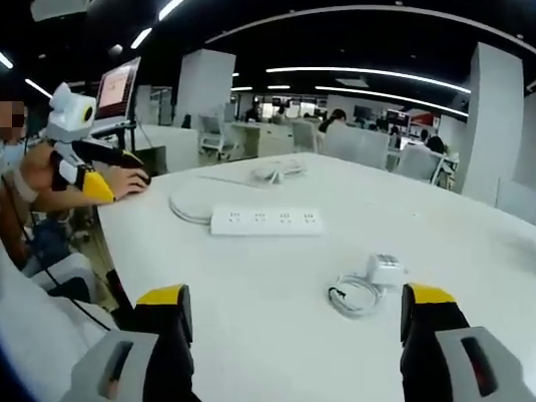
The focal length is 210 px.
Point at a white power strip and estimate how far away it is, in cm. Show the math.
Location: (271, 223)
Edges: (210, 221), (322, 223)
Apparent size = sqrt((322 - 210)^2 + (223 - 221)^2) = 112 px
Physical size ≈ 19.9 cm
Distance from the camera = focal length * physical size / apparent size = 210 * 19.9 / 112 = 37.3 cm
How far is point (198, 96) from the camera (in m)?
4.053
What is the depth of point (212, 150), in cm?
312.8
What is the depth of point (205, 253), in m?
0.296
